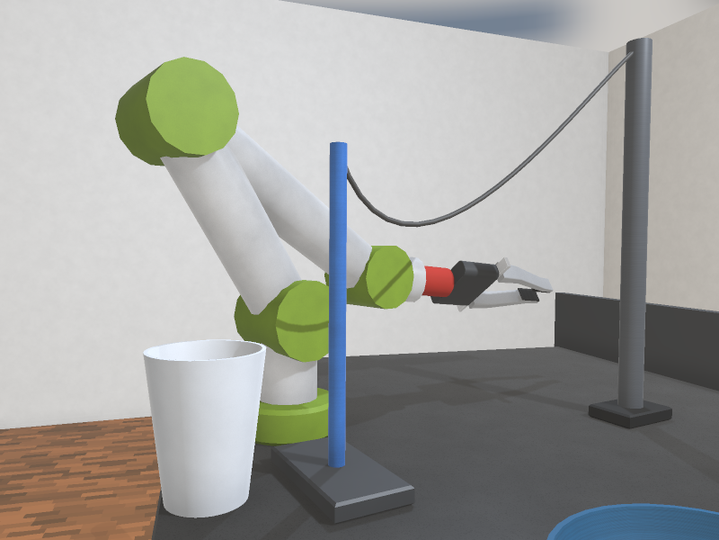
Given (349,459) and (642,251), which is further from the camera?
(642,251)

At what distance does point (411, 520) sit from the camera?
391 millimetres

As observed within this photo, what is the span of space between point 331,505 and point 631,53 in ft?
1.83

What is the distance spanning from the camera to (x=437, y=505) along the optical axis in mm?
415

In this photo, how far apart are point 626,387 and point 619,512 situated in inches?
13.87

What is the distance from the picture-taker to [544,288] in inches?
33.09

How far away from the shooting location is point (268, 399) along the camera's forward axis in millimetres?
559

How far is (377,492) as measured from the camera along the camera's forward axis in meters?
0.40

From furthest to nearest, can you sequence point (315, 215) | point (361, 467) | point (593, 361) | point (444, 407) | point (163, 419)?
point (593, 361), point (444, 407), point (315, 215), point (361, 467), point (163, 419)

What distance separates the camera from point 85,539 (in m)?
1.87

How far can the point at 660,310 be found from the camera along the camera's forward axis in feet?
2.82

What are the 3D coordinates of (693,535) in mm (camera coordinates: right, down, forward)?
(182, 144, 302)

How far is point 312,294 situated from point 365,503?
0.704ft

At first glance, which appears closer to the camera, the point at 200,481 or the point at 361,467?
the point at 200,481

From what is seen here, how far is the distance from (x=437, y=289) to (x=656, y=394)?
1.060 ft

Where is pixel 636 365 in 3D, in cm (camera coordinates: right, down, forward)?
(30.9, 10.7, 61.9)

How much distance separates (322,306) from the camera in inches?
21.86
